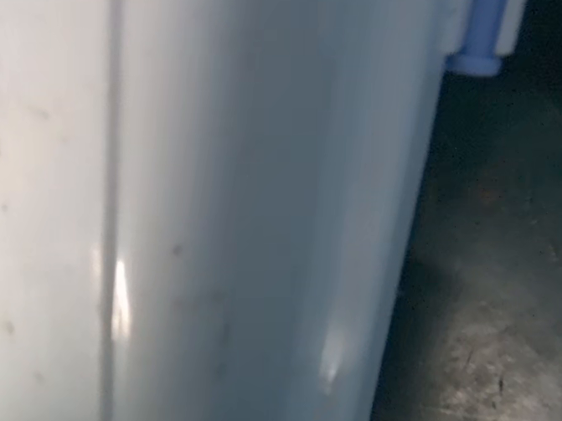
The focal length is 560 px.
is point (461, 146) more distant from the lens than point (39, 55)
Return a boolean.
True
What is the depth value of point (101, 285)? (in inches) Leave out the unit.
2
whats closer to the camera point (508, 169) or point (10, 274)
point (10, 274)
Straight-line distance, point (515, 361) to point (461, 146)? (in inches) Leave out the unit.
2
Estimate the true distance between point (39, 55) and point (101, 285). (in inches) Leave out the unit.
1
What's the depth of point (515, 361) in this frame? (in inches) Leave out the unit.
7
